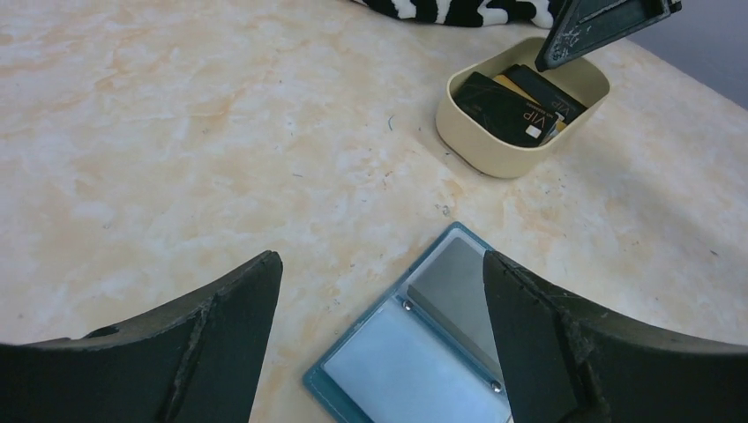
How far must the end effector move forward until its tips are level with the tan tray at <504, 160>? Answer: 14.6 cm
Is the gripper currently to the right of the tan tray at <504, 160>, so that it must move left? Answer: no
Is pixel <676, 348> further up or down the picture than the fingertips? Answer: down
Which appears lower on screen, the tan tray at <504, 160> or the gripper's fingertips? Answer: the gripper's fingertips
